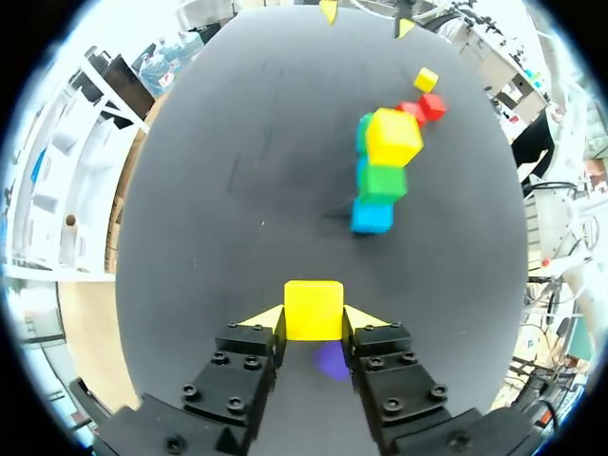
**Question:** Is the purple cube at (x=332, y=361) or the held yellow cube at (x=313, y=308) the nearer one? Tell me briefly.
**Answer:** The held yellow cube is nearer.

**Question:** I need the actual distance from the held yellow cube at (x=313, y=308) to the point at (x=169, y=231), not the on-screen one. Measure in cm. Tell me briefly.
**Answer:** Close to 19.6 cm.

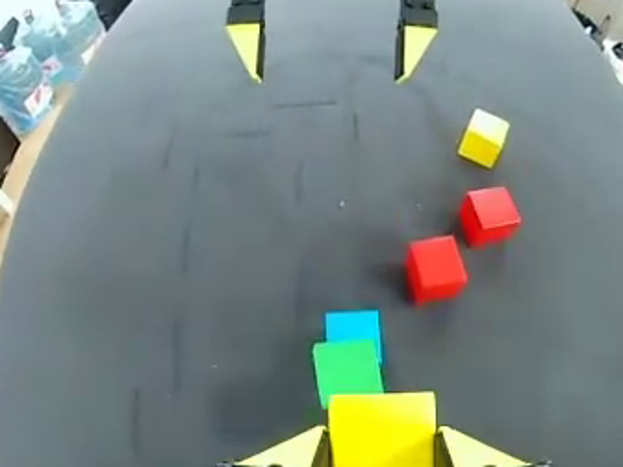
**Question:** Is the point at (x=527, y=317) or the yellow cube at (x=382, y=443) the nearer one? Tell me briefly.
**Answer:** The yellow cube at (x=382, y=443) is nearer.

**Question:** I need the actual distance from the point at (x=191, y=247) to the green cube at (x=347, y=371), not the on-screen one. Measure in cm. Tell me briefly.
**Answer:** Close to 16.1 cm.

